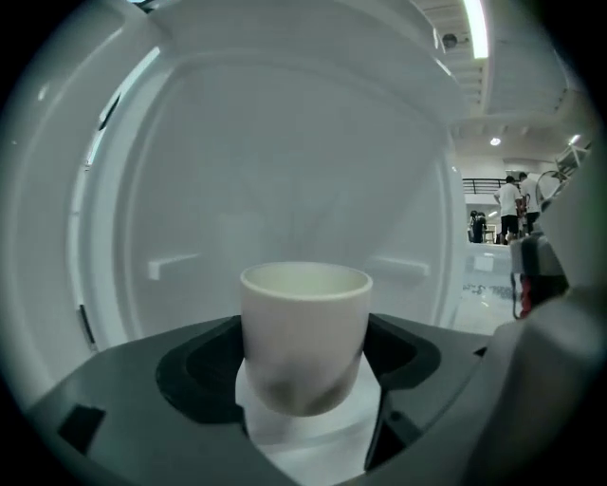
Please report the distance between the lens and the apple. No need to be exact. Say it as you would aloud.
no apple in view
